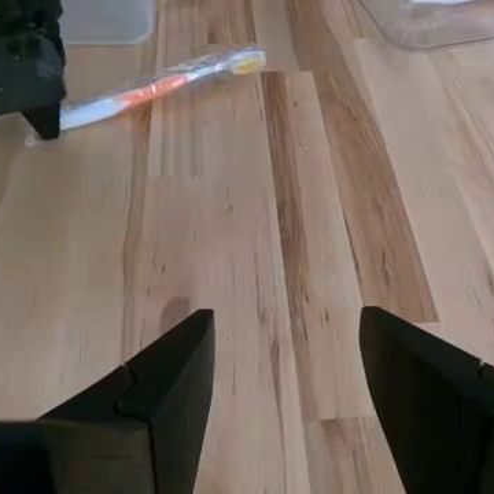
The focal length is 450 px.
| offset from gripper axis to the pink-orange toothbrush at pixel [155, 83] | 0.090 m to the left, 0.054 m up |
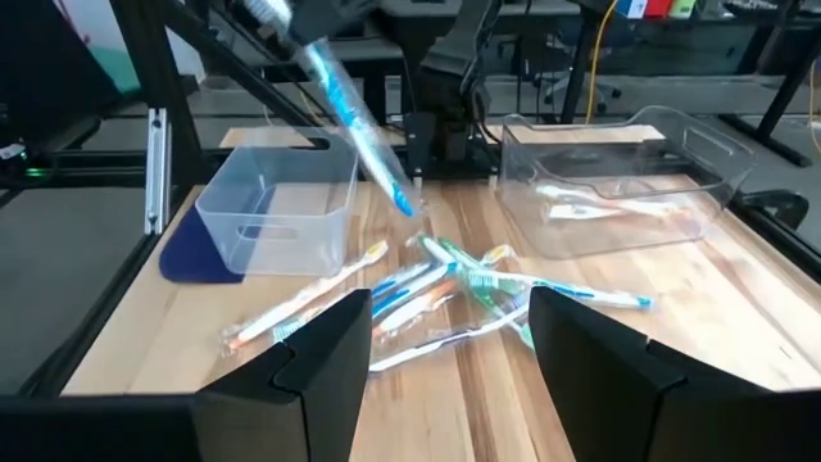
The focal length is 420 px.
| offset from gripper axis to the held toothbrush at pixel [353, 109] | 0.052 m to the left, 0.035 m up |
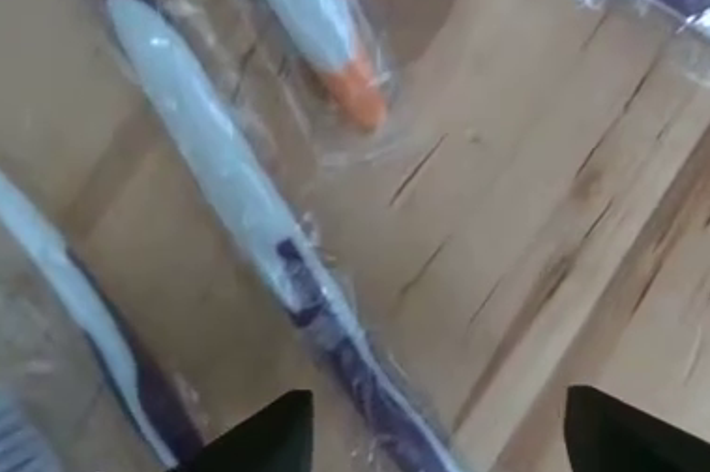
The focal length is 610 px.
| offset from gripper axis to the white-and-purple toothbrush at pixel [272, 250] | 0.033 m to the left, 0.026 m up |
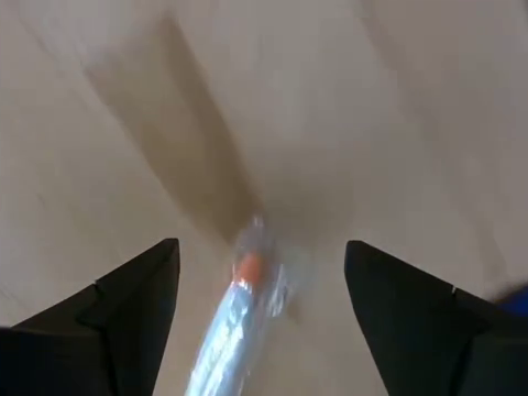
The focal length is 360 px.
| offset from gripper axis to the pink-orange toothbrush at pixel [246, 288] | 0.005 m to the left, 0.015 m down |
